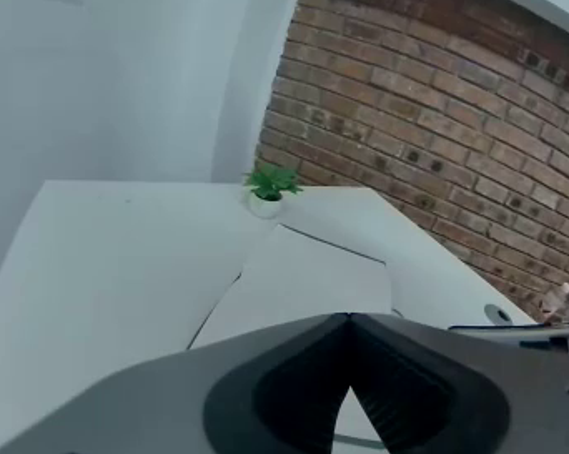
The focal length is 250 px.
> Depth to the spot at [135, 243], please. A rough figure will do. Tell me briefly.
Estimated at 14 inches.
> Find the distance between the spot at [321, 210] and the camera. A rough figure will do. Tell me briefly.
Maybe 22 inches.
> Which is further off, the spot at [418, 34] or the spot at [291, 67]? Tell me briefly.
The farther one is the spot at [291, 67].
